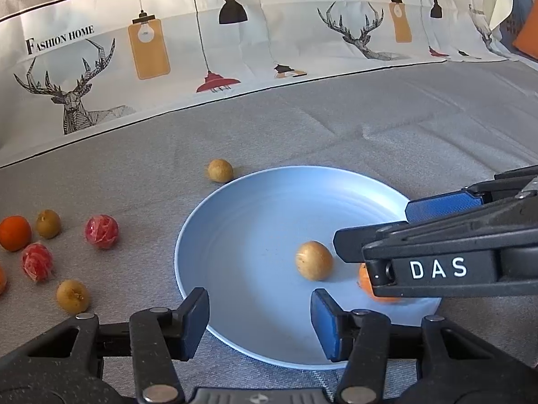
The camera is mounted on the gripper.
1. To centre the orange located at 12,232 in the frame, would a right or left pan of the camera help?
Options: right | left
left
2. Measuring horizontal pixel position from the image's left edge, is the orange located at 12,232 nearer to that edge than the small tan round fruit located at 315,263?
Options: no | yes
yes
